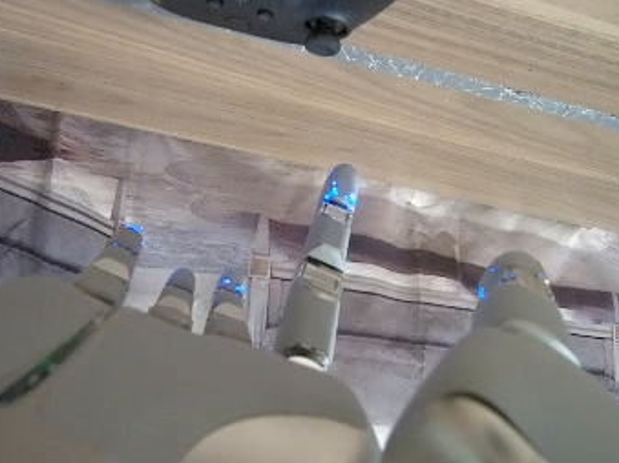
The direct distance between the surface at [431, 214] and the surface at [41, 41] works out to 496 mm.
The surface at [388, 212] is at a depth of 565 mm.
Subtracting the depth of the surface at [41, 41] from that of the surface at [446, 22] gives -73 mm.
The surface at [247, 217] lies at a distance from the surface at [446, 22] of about 314 mm.
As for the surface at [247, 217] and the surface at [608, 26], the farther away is the surface at [247, 217].
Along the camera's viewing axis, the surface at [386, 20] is 251 mm out.
